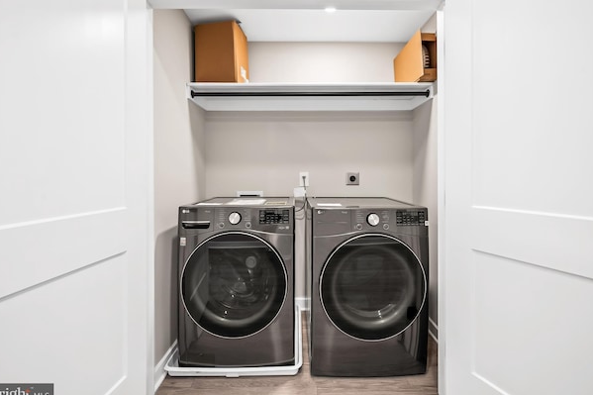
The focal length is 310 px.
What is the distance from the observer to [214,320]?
67.9 inches

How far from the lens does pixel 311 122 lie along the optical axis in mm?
2507

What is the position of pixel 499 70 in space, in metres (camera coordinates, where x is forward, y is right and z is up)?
(1.10, 0.72, 0.45)

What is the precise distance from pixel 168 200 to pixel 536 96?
5.71 ft

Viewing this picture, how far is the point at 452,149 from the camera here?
132 cm

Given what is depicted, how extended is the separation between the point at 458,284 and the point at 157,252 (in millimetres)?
1457

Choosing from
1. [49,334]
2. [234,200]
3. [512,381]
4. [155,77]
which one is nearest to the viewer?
[49,334]

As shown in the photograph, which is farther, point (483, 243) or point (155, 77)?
point (155, 77)

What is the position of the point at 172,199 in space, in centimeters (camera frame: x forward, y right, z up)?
(186, -73, -1)

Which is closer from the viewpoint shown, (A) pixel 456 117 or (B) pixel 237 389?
(A) pixel 456 117

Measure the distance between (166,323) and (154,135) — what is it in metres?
1.04

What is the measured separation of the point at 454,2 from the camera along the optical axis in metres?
1.30

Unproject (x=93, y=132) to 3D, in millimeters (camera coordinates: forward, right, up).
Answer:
(1041, -666, 215)

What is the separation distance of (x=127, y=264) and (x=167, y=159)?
73 centimetres

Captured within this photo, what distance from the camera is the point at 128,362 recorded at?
1.26m

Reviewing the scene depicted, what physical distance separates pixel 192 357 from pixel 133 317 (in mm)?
613

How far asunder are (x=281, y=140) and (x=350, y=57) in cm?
87

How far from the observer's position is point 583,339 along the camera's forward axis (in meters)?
0.89

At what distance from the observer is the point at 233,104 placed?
2382 millimetres

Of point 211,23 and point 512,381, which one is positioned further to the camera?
point 211,23

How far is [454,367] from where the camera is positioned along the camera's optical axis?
1354 mm

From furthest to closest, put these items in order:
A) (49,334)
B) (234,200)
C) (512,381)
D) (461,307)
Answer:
(234,200) → (461,307) → (512,381) → (49,334)

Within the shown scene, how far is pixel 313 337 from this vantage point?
1.70m
